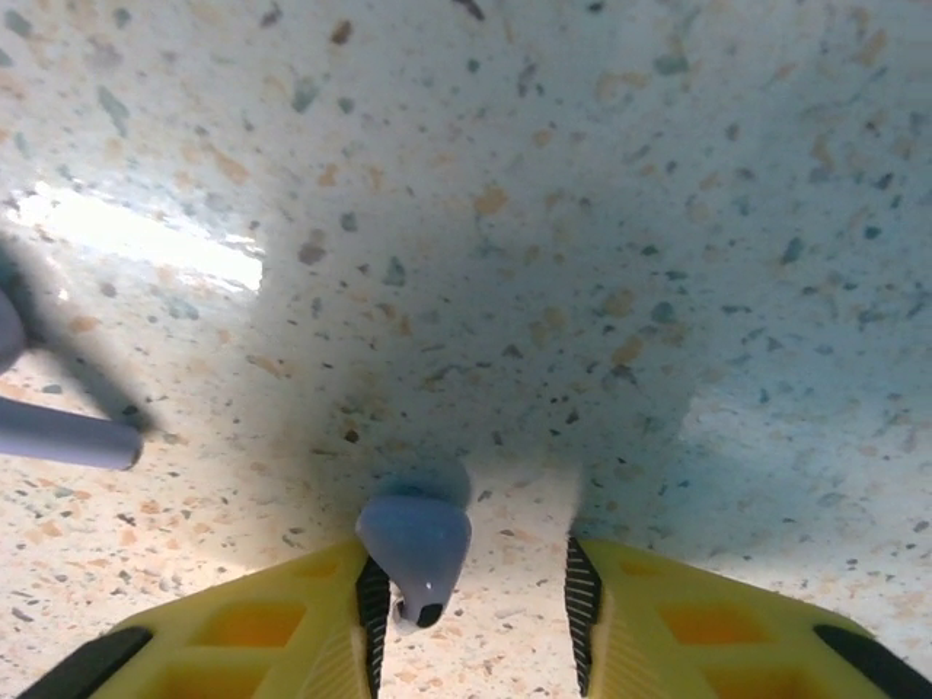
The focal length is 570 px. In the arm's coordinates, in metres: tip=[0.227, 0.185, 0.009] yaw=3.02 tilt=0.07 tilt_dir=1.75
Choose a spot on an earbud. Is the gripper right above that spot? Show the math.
Earbud: pixel (412, 535)
Going straight down, the gripper lands at: (476, 565)
Error right in the image ≈ -0.009 m
Error up in the image ≈ 0.015 m
Image right, in the arm's axes = (cos(yaw), sin(yaw)) = (cos(3.02), sin(3.02)) = (-0.993, 0.121)
Image up, in the arm's axes = (-sin(yaw), cos(yaw)) = (-0.121, -0.993)
Move = error right * image right + error up * image up = -0.009 * (-0.993, 0.121) + 0.015 * (-0.121, -0.993) = (0.007, -0.016) m
Goal = tip + move = (0.227, 0.185) + (0.007, -0.016) = (0.234, 0.169) m
Length of the move = sqrt(0.007^2 + (-0.016)^2) = 0.017 m
Lined up (within 0.02 m)? 0.017 < 0.02, so yes
